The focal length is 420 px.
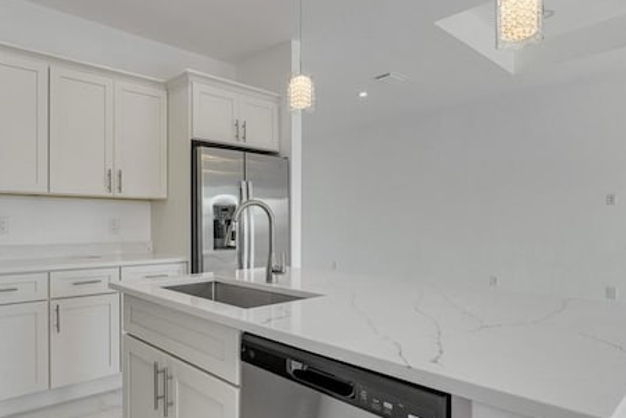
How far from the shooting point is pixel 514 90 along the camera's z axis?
5596 mm

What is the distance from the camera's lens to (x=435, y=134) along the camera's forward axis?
6359 mm

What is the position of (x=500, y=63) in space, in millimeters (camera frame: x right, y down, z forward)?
(1863, -1460, 4626)

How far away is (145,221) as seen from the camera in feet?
11.7

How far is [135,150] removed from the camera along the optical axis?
326 cm

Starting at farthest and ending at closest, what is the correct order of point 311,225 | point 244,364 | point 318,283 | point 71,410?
point 311,225, point 71,410, point 318,283, point 244,364

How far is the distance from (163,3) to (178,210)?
60.1 inches

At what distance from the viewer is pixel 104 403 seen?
8.68 feet

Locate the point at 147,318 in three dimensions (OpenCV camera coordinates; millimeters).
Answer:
(-662, 438, 1603)

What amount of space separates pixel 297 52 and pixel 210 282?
2571mm

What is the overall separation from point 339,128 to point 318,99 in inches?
72.2

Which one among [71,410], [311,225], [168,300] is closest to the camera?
[168,300]

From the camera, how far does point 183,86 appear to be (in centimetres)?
333

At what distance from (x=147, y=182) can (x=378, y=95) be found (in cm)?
324

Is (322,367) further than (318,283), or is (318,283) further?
(318,283)

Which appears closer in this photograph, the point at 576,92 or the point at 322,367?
the point at 322,367

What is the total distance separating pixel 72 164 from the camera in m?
2.90

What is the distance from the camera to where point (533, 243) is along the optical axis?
5432 millimetres

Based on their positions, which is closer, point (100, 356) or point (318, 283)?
point (318, 283)

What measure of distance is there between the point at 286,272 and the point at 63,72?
2197mm

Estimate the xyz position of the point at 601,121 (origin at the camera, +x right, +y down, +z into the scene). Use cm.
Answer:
(310, -93, 505)

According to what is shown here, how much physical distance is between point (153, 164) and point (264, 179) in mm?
919

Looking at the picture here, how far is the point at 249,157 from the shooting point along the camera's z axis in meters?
3.46
